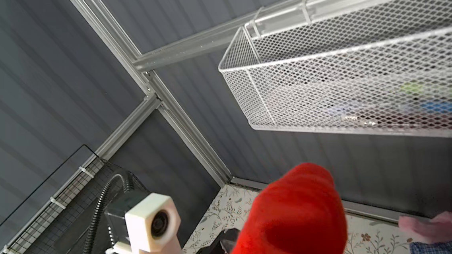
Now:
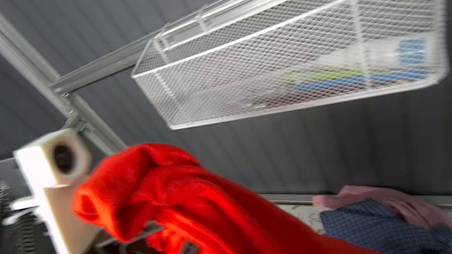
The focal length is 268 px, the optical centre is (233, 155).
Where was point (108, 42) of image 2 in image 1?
[193, 23]
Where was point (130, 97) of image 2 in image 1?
[206, 79]
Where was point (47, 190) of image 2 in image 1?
[141, 252]
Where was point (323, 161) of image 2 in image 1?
[422, 180]
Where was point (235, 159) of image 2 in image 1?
[310, 159]
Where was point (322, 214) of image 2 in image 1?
[414, 245]
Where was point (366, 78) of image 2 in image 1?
out of view
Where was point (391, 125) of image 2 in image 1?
out of view
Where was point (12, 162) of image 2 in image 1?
moved
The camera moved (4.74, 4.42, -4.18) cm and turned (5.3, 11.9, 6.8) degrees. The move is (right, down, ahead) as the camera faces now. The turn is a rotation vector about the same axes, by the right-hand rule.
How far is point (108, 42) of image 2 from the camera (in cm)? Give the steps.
In image 1: (193, 23)
Lens distortion: small, but non-square pixels can throw off triangulation
Depth ≈ 56.0 cm
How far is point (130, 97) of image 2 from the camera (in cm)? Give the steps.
In image 1: (206, 79)
Lens distortion: small, but non-square pixels can throw off triangulation
Depth ≈ 67.1 cm
